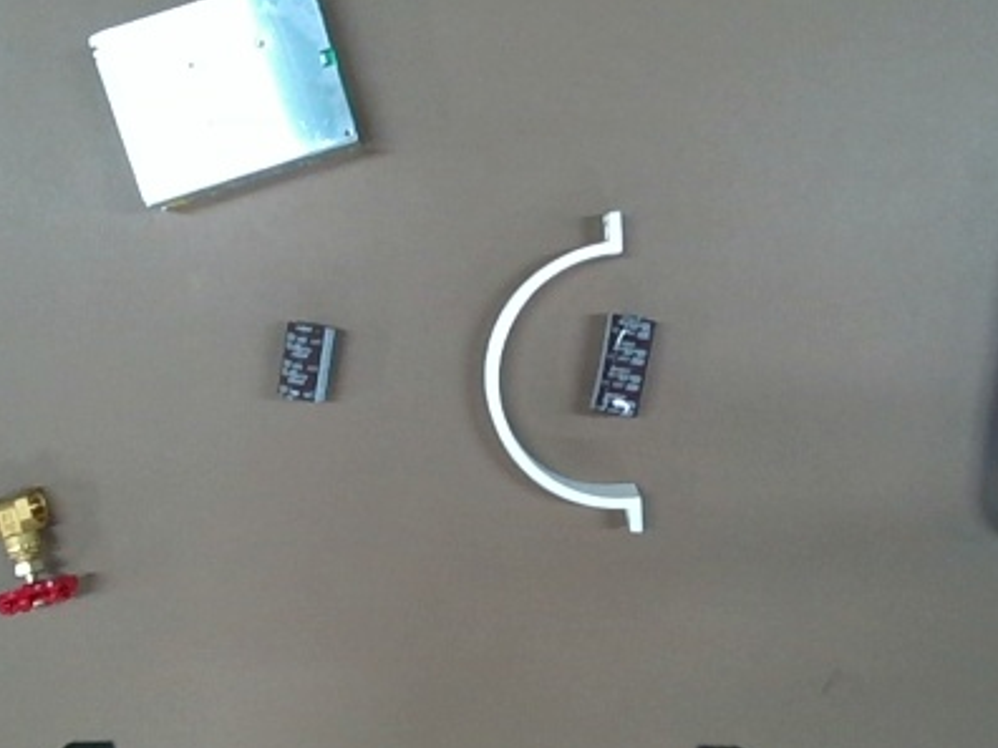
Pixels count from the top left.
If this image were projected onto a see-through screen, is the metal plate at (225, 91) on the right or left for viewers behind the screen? right
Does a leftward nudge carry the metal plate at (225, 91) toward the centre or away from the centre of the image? away from the centre
